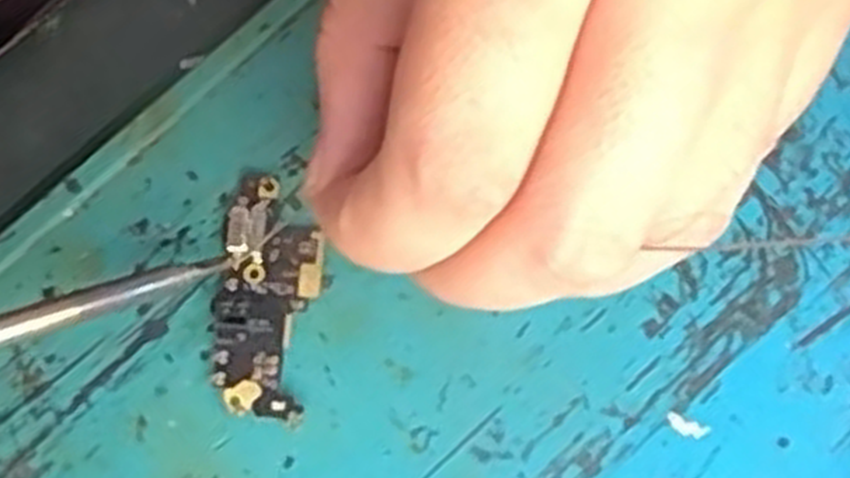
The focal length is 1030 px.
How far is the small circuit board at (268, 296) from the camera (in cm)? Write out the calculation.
Endpoints: (274, 177), (240, 416)
Real size ≈ 4.5 cm
Apparent size = √((274 − 240)² + (416 − 177)²) = 241 px
Distance from the camera = focal length × real size ÷ apparent size = 1030 × 4.5 ÷ 241 = 19.2 cm
